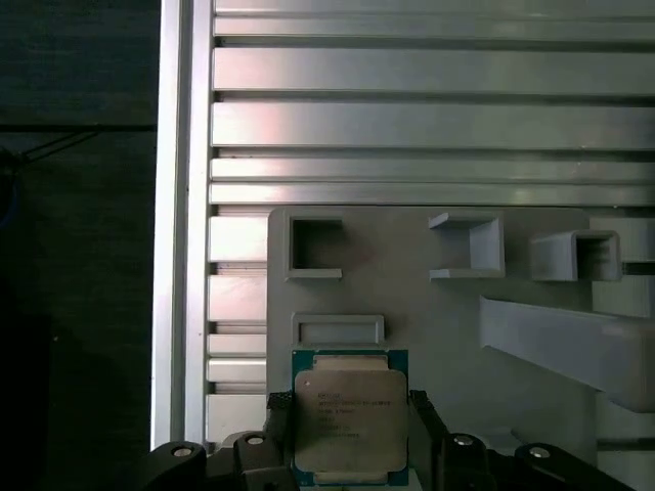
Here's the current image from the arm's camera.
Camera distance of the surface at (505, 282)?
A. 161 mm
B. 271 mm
B
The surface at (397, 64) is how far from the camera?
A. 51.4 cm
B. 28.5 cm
B
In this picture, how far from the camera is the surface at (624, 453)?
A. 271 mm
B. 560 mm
A
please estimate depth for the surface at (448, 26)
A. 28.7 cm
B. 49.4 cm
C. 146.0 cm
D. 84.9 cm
A
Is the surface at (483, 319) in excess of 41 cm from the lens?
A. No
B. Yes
A
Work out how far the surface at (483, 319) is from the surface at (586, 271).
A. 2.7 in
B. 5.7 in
A
